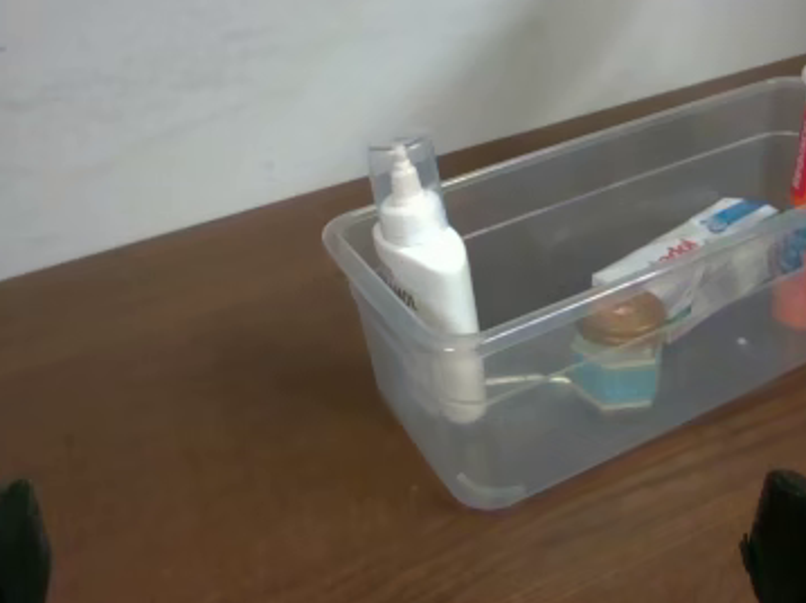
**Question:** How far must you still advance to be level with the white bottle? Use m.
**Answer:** About 0.217 m, forward only.

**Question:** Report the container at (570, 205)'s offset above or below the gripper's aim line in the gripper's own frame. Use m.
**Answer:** You'd move 0.085 m down.

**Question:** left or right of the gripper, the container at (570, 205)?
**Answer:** Should be right.

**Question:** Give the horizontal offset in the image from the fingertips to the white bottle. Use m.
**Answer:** That's 0.007 m to the right.

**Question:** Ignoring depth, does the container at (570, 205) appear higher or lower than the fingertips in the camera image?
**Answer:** In the camera image, the container at (570, 205) appears higher than the fingertips.

